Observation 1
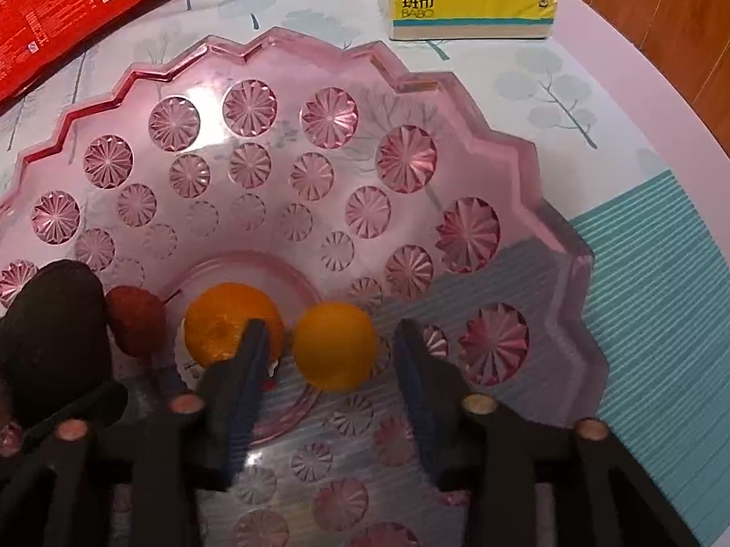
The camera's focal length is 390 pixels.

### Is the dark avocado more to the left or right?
left

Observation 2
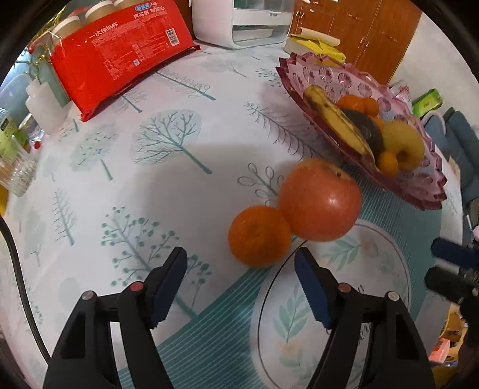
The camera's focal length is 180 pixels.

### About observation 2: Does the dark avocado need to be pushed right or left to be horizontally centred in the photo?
left

